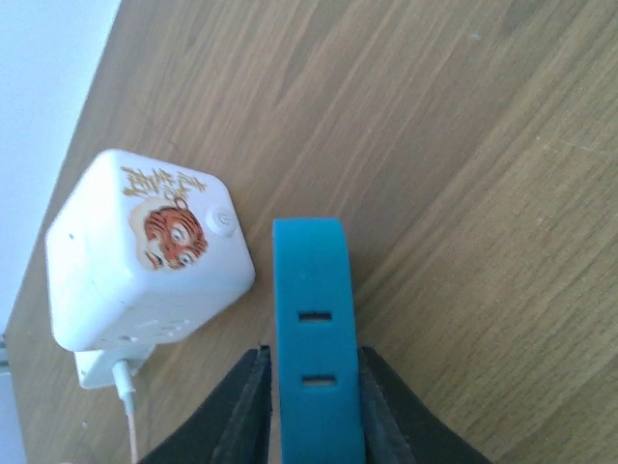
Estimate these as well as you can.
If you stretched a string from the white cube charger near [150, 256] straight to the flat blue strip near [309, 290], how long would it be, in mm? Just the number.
62
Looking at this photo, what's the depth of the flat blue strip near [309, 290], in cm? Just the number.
8.3
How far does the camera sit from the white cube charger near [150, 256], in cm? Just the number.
11.9
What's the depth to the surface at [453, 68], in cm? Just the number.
11.1
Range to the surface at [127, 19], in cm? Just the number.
27.2
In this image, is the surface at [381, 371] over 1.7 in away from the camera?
Yes.
